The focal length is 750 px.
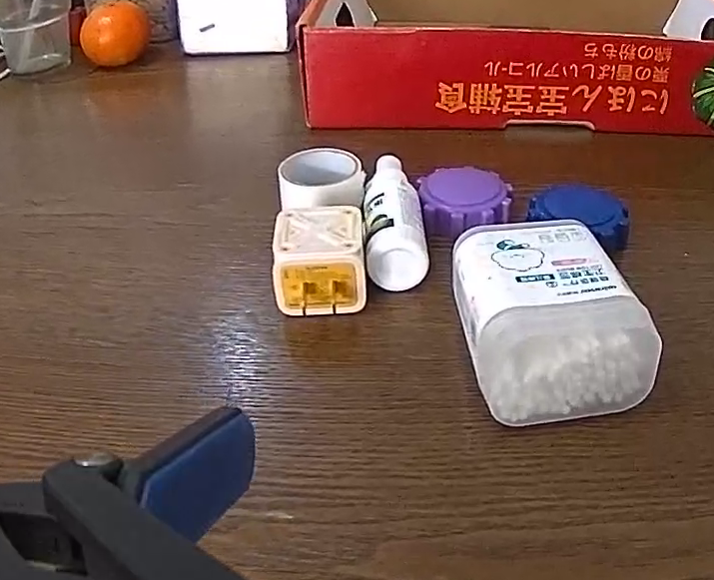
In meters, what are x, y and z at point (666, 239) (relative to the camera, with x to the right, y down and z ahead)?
(0.158, -0.025, 0.360)

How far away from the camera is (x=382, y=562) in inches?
8.90

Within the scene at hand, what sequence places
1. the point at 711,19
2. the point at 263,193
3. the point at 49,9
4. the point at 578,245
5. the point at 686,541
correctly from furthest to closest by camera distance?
the point at 49,9 → the point at 711,19 → the point at 263,193 → the point at 578,245 → the point at 686,541

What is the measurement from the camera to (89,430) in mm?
277

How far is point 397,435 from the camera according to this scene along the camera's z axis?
26.9cm

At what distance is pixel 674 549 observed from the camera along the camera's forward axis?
0.709 feet

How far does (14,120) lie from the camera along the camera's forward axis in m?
0.53

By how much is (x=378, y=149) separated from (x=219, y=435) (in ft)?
1.15

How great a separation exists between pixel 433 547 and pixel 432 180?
21.0 cm

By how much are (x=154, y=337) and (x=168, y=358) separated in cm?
1.6

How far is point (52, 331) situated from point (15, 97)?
1.114 ft

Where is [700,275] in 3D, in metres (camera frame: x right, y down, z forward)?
(0.165, -0.006, 0.334)

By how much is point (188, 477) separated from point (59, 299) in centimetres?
25.9

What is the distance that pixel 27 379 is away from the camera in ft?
0.99

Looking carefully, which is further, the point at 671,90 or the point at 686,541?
the point at 671,90

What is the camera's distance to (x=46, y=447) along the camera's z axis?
0.885 ft

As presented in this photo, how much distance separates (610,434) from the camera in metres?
0.26

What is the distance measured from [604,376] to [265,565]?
0.440ft

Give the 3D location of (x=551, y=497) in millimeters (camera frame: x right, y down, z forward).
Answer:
(64, 71, 240)

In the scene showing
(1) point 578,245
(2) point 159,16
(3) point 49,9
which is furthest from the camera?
(2) point 159,16

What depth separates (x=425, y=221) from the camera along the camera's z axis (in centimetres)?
37.1

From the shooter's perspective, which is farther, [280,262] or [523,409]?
[280,262]

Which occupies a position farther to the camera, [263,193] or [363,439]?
[263,193]
